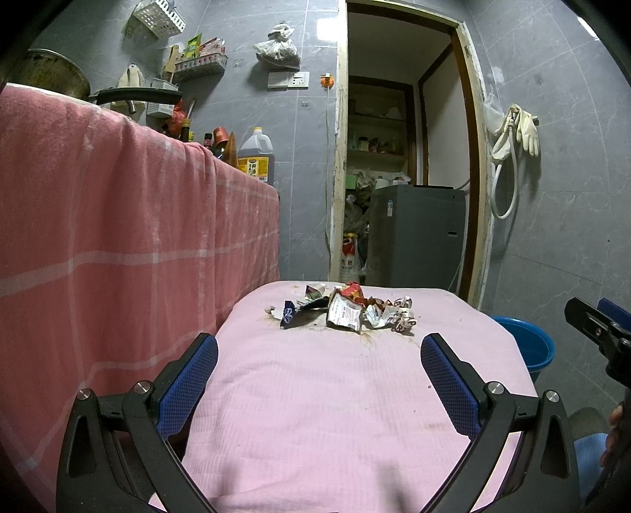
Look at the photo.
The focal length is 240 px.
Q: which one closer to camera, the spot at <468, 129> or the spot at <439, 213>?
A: spot at <468, 129>
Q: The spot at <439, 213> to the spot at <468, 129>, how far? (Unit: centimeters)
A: 53.2
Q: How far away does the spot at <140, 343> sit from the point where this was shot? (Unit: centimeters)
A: 16.9
